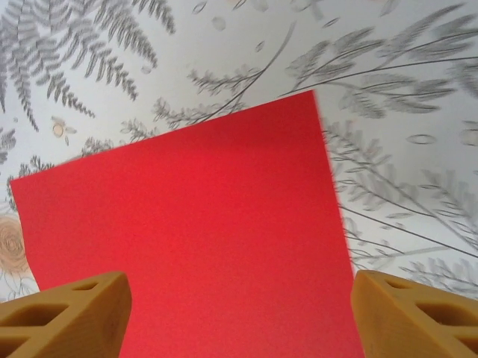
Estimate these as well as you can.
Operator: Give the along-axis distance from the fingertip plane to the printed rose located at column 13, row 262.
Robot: 8.3 centimeters
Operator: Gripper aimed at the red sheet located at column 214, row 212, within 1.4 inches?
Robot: Yes
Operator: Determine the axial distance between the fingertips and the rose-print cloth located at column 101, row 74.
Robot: 9.4 centimeters
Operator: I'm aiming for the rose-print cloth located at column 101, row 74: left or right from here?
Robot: Left
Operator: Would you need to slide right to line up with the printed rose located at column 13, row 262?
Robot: No
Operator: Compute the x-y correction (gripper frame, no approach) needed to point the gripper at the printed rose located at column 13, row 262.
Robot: Left by 15.3 centimeters, then down by 6.7 centimeters
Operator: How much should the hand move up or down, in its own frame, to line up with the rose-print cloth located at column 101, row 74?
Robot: Up by 5.3 centimeters
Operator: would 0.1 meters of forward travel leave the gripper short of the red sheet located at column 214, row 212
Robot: No
